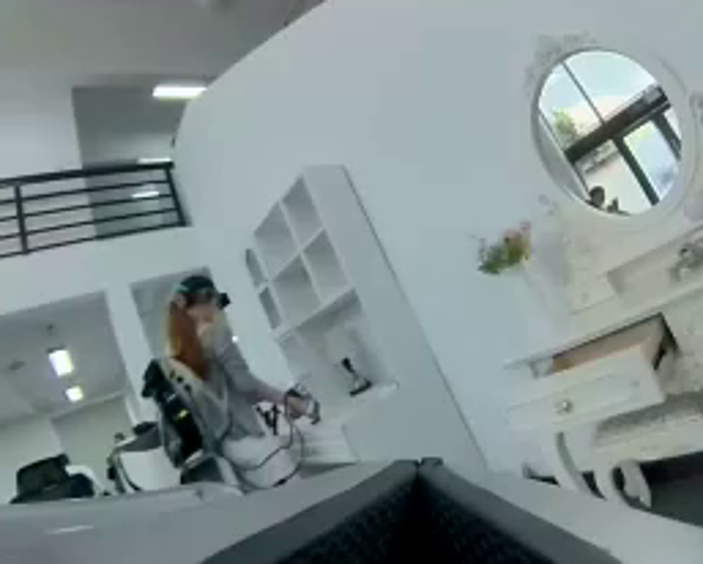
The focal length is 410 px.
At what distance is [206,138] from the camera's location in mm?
3547

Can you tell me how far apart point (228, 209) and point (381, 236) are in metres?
1.858

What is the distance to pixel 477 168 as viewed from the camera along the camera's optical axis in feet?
5.008

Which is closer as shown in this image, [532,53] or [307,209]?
[532,53]

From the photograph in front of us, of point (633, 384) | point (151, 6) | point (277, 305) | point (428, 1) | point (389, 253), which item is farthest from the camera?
point (151, 6)

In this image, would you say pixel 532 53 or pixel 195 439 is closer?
pixel 532 53

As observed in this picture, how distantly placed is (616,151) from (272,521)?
4.633 ft

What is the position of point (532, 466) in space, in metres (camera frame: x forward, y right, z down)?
(1.682, 0.788, 0.853)

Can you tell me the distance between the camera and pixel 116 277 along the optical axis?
12.232 feet

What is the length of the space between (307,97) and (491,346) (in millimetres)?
1708

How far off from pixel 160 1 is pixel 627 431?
698.2cm

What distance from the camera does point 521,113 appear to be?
1.312 m

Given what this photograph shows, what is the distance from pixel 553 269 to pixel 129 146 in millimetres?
4810

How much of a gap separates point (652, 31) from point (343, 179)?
156.5 centimetres

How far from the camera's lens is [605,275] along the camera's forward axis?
111.8cm

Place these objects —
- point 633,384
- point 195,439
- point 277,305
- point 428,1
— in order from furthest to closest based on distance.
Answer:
point 277,305
point 195,439
point 428,1
point 633,384

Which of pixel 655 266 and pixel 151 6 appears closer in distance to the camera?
pixel 655 266

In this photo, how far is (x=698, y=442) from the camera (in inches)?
33.01

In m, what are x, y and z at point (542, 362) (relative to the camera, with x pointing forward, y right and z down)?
(1.083, 0.535, 0.238)

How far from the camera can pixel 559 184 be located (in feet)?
4.172

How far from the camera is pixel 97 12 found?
4611 mm

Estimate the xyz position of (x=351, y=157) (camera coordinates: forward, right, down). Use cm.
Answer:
(210.9, -0.9, -64.9)

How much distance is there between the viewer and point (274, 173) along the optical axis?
274.5 cm
